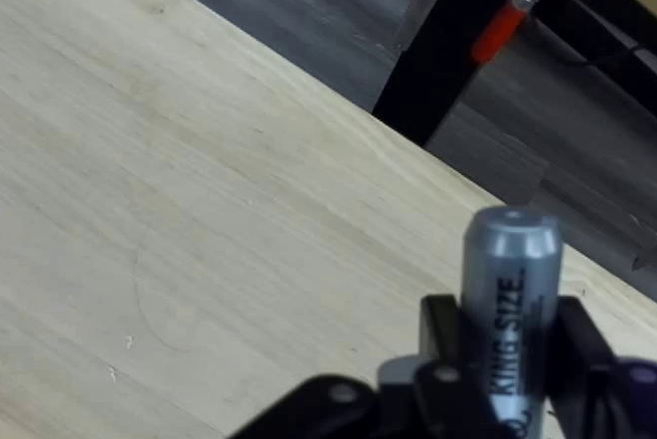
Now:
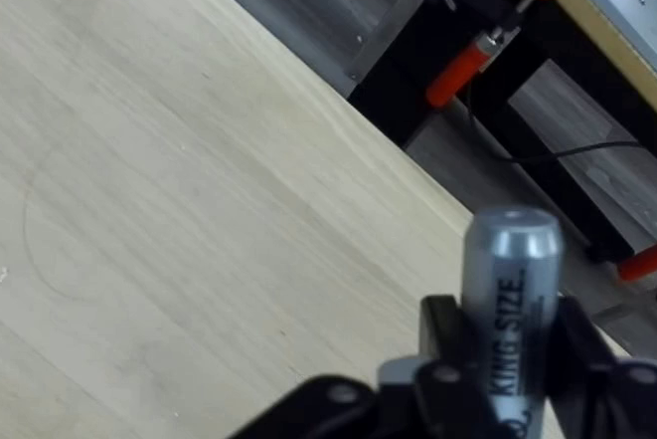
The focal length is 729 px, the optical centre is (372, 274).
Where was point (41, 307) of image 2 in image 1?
[161, 362]
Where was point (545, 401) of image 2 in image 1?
on the gripper
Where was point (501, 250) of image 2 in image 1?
moved
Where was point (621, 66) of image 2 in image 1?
[655, 11]
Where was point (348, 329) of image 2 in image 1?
[408, 336]
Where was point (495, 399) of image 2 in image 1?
moved
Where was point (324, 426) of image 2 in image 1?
on the gripper
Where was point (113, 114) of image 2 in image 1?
[189, 186]
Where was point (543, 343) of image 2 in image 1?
on the gripper
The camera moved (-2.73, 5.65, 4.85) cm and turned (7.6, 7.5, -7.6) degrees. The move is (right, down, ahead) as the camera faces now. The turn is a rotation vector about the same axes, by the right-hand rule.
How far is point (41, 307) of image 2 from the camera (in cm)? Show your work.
In image 1: (161, 362)
Lens distortion: small
Without the rotation = (161, 362) rotated by (-7.6, -7.5, 7.6) degrees = (29, 431)
Parallax in y = 431 - 307 = 124 px
Pixels from centre = 431 - 274 = 157 px
Depth = (focal length * move down - pixels from centre * move ahead) / parallax = (729 * 5.65 - 157 * 4.85) / 124 = (4118.85 - 761.45) / 124 = 3357.4 / 124 = 27.1 cm
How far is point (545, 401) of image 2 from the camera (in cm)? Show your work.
In image 1: it moves with the camera, so can't triangulate
Depth by eye ~ 16.7 cm
